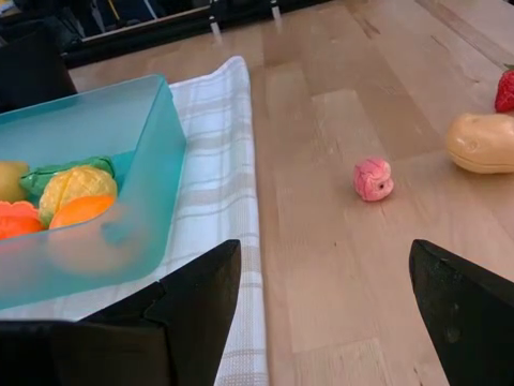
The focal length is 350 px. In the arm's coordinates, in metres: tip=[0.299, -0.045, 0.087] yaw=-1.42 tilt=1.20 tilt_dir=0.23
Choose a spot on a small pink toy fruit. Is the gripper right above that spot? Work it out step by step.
Small pink toy fruit: pixel (373, 181)
Where the gripper would land: (354, 374)
Offset right in the picture ≈ 0.029 m
Offset up in the picture ≈ 0.117 m
Picture right, in the arm's axes = (cos(yaw), sin(yaw)) = (cos(-1.42), sin(-1.42)) = (0.150, -0.989)
Picture up, in the arm's axes = (-sin(yaw), cos(yaw)) = (0.989, 0.150)
Move = offset right × picture right + offset up × picture up = 0.029 × (0.150, -0.989) + 0.117 × (0.989, 0.150) = (0.120, -0.011) m
Target = tip + move = (0.299, -0.045) + (0.120, -0.011) = (0.419, -0.056) m
Length of the move = √(0.120² + (-0.011)²) = 0.121 m
Lined up (within 0.02 m)? 0.121 ≥ 0.02, so no
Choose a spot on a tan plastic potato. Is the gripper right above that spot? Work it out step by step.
Tan plastic potato: pixel (489, 139)
Where the gripper would land: (354, 374)
Offset right in the picture ≈ 0.106 m
Offset up in the picture ≈ 0.124 m
Picture right, in the arm's axes = (cos(yaw), sin(yaw)) = (cos(-1.42), sin(-1.42)) = (0.150, -0.989)
Picture up, in the arm's axes = (-sin(yaw), cos(yaw)) = (0.989, 0.150)
Move = offset right × picture right + offset up × picture up = 0.106 × (0.150, -0.989) + 0.124 × (0.989, 0.150) = (0.139, -0.086) m
Target = tip + move = (0.299, -0.045) + (0.139, -0.086) = (0.438, -0.131) m
Length of the move = √(0.139² + (-0.086)²) = 0.163 m
Lined up (within 0.02 m)? 0.163 ≥ 0.02, so no
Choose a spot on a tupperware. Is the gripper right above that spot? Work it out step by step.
Tupperware: pixel (116, 121)
Where the gripper would land: (354, 374)
Offset right in the picture ≈ -0.202 m
Offset up in the picture ≈ 0.234 m
Picture right, in the arm's axes = (cos(yaw), sin(yaw)) = (cos(-1.42), sin(-1.42)) = (0.150, -0.989)
Picture up, in the arm's axes = (-sin(yaw), cos(yaw)) = (0.989, 0.150)
Move = offset right × picture right + offset up × picture up = -0.202 × (0.150, -0.989) + 0.234 × (0.989, 0.150) = (0.201, 0.235) m
Target = tip + move = (0.299, -0.045) + (0.201, 0.235) = (0.500, 0.190) m
Length of the move = √(0.201² + 0.235²) = 0.309 m
Lined up (within 0.02 m)? 0.309 ≥ 0.02, so no
